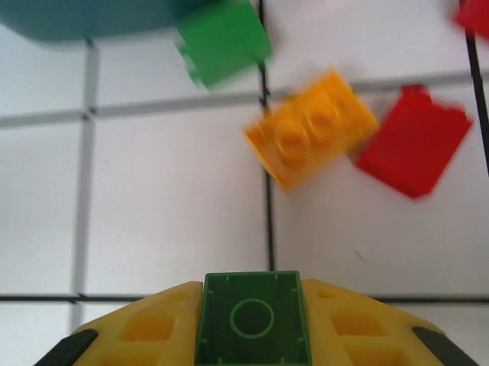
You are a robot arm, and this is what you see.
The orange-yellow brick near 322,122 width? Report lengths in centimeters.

Roughly 3.1 cm

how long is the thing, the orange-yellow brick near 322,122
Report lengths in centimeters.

Roughly 4.7 cm

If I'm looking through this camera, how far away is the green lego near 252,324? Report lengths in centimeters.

Roughly 9.4 cm

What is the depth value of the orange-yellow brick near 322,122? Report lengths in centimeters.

Roughly 12.5 cm

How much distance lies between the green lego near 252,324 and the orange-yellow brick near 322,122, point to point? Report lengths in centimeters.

Roughly 8.2 cm

